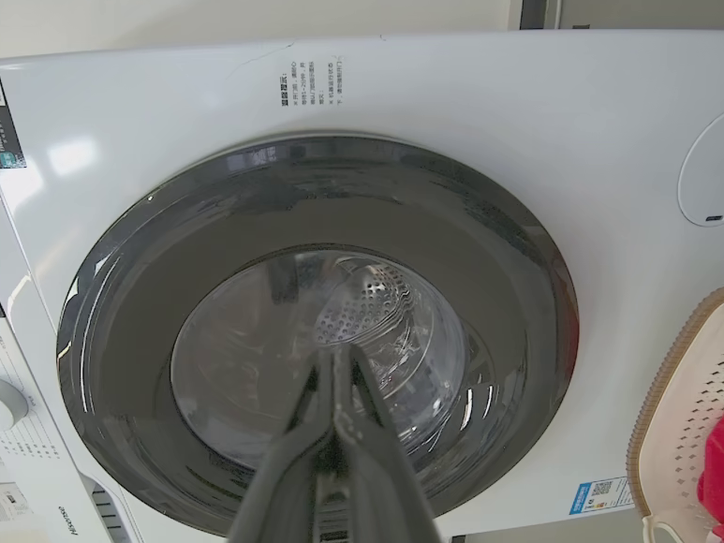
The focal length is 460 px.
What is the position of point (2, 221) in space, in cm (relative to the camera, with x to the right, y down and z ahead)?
(-30.3, -4.3, 35.7)

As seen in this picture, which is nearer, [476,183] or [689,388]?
[476,183]

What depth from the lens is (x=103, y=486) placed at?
50.8 cm

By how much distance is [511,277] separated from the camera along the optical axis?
1.291 feet

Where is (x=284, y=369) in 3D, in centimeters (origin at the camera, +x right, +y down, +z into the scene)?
(-8.4, 10.5, 47.9)

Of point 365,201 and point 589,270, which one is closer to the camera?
point 365,201

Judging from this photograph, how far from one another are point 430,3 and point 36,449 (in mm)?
713

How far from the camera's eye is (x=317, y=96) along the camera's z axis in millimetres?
343

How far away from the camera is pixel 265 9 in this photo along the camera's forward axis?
55.5 cm

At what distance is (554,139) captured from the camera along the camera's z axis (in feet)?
1.254

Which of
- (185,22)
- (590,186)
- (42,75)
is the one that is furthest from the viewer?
(185,22)

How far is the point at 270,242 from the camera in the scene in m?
0.359

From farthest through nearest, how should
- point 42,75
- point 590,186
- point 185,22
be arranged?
point 185,22
point 590,186
point 42,75

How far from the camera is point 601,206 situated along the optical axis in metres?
0.414

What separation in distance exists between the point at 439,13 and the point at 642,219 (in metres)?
0.359

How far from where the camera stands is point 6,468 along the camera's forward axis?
519mm

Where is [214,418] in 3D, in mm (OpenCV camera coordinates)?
(-159, 158, 476)

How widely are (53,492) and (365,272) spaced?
1.523 ft

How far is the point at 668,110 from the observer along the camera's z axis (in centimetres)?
38.4

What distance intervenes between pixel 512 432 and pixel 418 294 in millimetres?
185

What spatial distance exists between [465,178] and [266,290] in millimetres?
208

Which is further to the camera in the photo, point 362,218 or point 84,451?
point 84,451

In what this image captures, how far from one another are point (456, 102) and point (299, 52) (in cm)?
12.5
